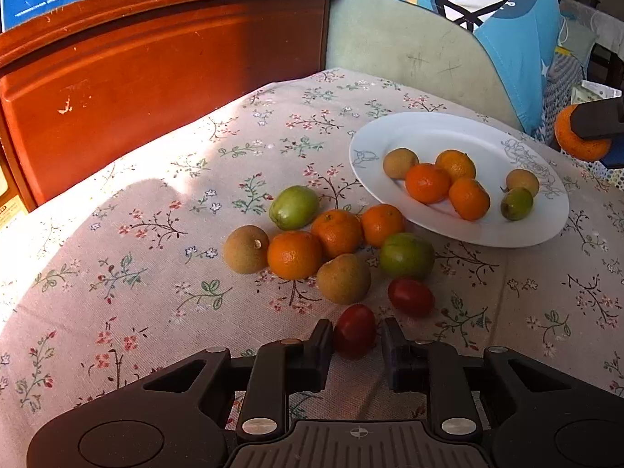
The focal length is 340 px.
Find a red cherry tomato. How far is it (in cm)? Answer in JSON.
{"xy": [354, 331], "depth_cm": 14.1}
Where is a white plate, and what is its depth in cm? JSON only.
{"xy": [451, 131], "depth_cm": 34.2}
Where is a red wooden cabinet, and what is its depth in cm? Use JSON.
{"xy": [155, 62], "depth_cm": 26.1}
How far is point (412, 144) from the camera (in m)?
0.319
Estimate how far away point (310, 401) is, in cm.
14.3
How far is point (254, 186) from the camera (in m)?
0.258
